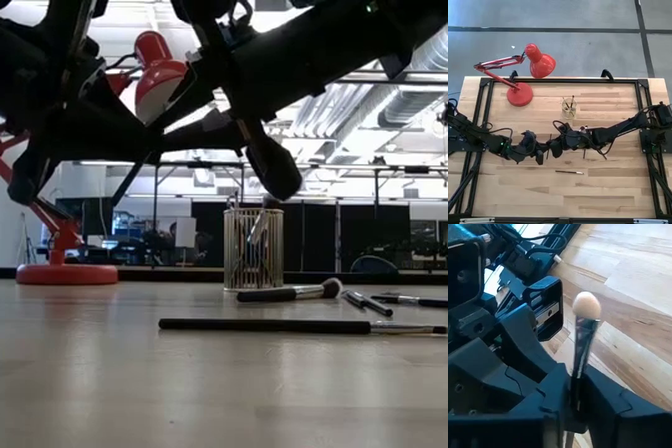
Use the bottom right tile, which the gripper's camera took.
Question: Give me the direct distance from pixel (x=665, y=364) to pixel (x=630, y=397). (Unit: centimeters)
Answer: It's about 15.8 centimeters.

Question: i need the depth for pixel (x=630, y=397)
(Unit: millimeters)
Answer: It's roughly 69 millimeters from the lens.

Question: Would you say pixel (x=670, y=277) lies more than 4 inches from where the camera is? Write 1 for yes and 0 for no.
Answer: 1

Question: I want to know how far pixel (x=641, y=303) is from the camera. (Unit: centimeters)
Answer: Approximately 25.2 centimeters.

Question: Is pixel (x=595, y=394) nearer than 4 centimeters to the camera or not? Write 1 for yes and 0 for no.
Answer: 0

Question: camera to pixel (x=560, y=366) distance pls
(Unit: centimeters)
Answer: Looks like 9.9 centimeters.

